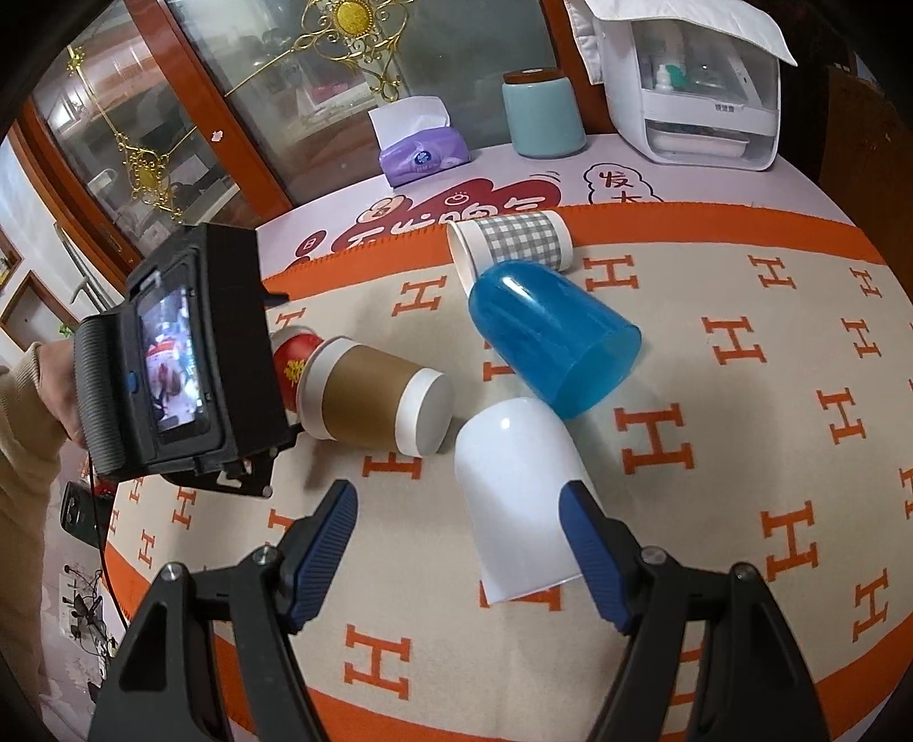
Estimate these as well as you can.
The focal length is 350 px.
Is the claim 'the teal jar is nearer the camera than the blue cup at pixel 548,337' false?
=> yes
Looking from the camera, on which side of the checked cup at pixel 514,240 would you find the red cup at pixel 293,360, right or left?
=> left
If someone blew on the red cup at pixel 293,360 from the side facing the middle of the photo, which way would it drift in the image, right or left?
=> left
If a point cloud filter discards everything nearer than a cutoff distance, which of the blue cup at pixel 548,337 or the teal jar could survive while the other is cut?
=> the teal jar
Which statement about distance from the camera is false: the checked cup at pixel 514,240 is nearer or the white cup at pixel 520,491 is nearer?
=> the checked cup is nearer
